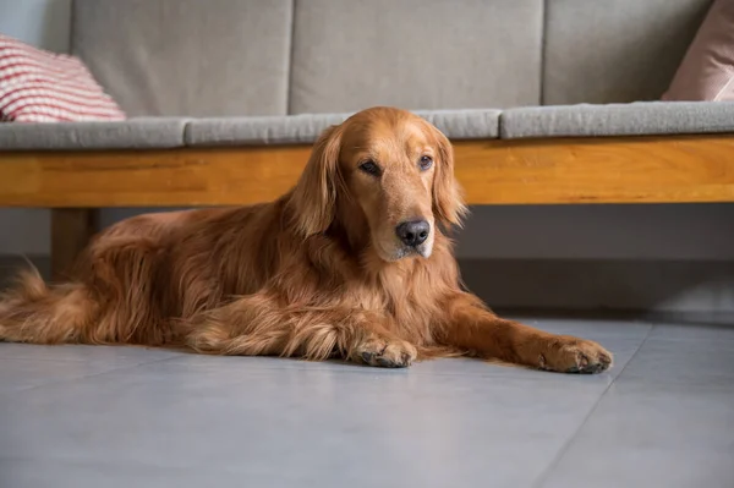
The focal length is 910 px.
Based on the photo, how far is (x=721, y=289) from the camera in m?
3.34

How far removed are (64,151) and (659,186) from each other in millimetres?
1794

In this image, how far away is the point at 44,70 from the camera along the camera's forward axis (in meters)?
3.34

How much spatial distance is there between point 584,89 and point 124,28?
197cm

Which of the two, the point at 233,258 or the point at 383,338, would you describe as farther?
the point at 233,258

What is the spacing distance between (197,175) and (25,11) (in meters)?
1.99

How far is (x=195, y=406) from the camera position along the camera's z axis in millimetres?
1428

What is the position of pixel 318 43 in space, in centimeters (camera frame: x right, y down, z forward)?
(-20, -83, 376)

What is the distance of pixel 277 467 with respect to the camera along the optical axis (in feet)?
3.49

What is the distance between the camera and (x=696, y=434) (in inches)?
48.3

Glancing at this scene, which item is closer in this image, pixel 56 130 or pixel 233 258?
pixel 233 258

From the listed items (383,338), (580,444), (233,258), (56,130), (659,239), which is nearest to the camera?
(580,444)

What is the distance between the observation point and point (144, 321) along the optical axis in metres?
2.43

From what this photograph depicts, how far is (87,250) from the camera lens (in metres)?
2.54

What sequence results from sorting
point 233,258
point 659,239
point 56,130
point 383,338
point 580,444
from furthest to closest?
point 659,239 → point 56,130 → point 233,258 → point 383,338 → point 580,444

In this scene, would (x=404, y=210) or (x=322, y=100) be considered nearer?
(x=404, y=210)

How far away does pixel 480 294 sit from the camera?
3619 millimetres

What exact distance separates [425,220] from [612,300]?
1.78 meters

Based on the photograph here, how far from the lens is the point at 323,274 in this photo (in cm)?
213

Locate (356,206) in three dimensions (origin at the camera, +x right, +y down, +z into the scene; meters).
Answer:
(-0.02, -0.09, 2.07)

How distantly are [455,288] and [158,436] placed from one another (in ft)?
3.73

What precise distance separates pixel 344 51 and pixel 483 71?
1.90 feet

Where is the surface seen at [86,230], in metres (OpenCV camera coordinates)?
(-1.02, -0.05, 3.32)
